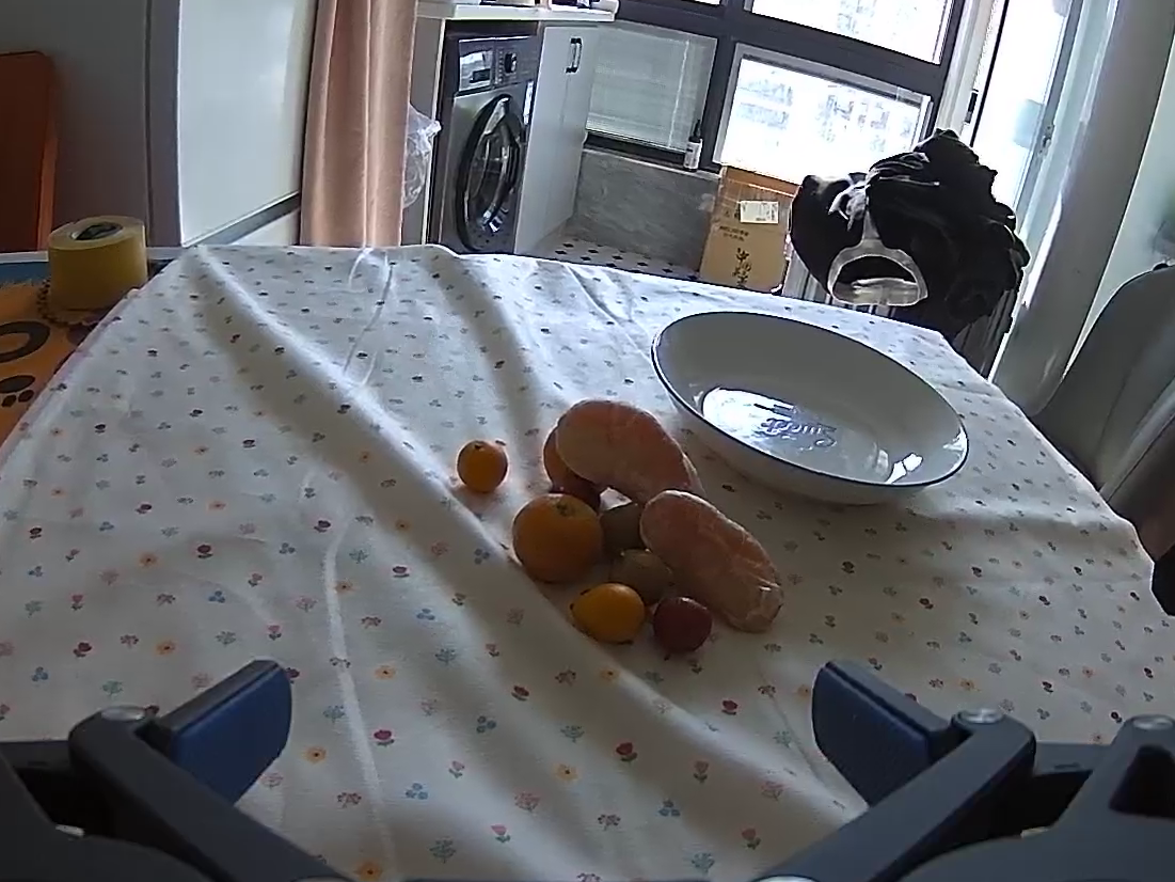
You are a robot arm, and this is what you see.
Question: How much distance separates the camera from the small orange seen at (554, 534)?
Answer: Approx. 334 millimetres

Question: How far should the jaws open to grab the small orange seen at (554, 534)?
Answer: Approx. 38 millimetres

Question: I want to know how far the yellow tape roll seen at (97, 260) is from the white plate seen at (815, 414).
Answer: Approx. 517 millimetres

